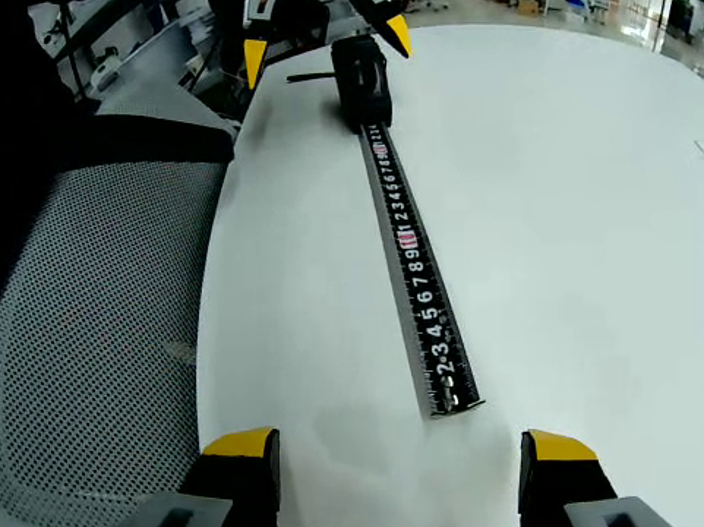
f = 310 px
(1) What depth would a depth sensor at the camera report for the blade located at (x=412, y=261)?
Solution: I'd estimate 17.9 cm.
(2) Tell me which of the spot at (x=204, y=79) and the spot at (x=622, y=192) is more distant from the lens.
Solution: That's the spot at (x=204, y=79).
(3) depth from camera for the spot at (x=641, y=128)
Solution: Somewhere near 21.0 cm.
(4) Judging from the image, how far is the blade located at (x=412, y=261) from the spot at (x=299, y=75)?
Solution: About 38.8 cm apart.
(5) For this image, determine the depth of the spot at (x=245, y=289).
Solution: The depth is 21.0 cm.
